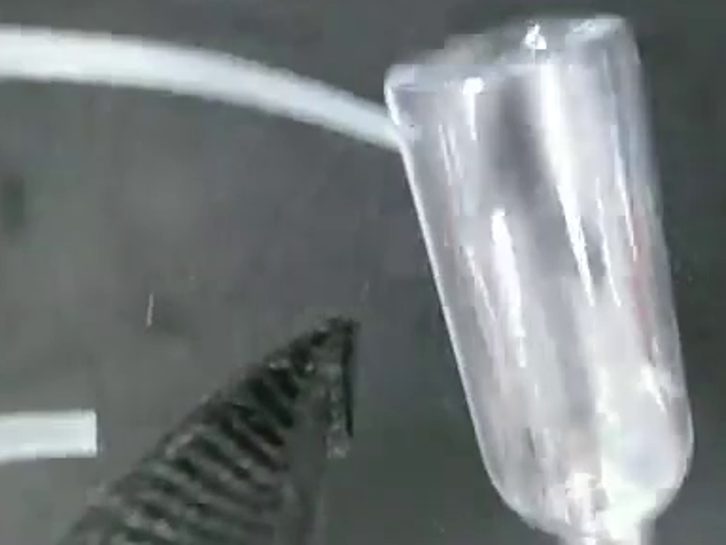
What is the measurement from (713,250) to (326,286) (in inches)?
3.27

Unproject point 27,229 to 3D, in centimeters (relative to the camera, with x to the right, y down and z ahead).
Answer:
(-7.0, -0.9, 18.6)

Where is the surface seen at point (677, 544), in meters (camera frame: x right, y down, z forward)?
(0.079, 0.068, 0.213)

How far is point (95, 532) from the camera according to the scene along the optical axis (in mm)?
94

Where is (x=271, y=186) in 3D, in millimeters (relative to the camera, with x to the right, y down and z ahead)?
(-19, -18, 177)

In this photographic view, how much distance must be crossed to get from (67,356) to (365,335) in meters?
0.07

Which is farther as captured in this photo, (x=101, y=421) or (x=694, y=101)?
(x=101, y=421)

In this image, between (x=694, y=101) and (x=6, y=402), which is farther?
(x=6, y=402)

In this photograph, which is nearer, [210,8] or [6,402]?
[210,8]

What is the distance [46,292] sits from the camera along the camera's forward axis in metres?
0.19

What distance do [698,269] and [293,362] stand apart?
0.327ft

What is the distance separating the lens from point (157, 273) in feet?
0.62

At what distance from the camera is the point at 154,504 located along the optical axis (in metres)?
0.10

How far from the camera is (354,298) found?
0.19 meters

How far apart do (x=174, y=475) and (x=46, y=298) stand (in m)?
0.10

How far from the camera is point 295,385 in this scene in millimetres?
118

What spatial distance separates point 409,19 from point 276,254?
58 millimetres

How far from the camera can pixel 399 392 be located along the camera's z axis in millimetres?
199

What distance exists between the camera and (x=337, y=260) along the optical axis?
0.606 feet

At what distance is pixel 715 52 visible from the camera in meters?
0.16

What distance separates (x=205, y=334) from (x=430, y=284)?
0.169 ft
